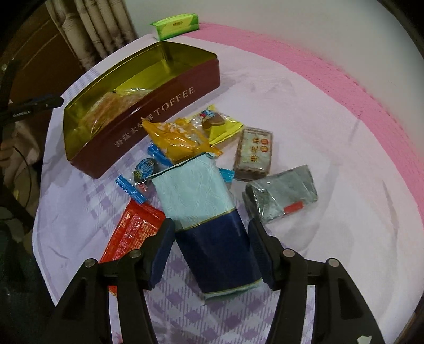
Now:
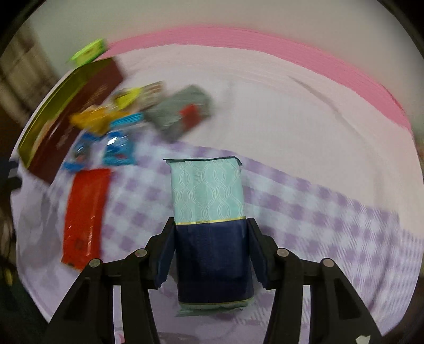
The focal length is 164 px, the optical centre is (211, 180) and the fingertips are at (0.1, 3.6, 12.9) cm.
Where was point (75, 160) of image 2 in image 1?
[136, 184]
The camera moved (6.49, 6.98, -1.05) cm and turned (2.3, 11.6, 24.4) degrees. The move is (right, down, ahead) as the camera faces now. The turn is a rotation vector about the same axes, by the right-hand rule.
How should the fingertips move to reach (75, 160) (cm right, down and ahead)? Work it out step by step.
Match in image 1: (136, 184)
Lens distortion: too large to triangulate
Estimated depth ≈ 14.6 cm
Right of the camera ≈ -16.2 cm
Down from the camera ≈ -2.4 cm
Offset = (right, down, depth) − fingertips = (-16.2, -2.4, 14.6) − (0.1, 3.6, 12.9) = (-16.3, -6.0, 1.7) cm
Would the fingertips close on that exact spot? no
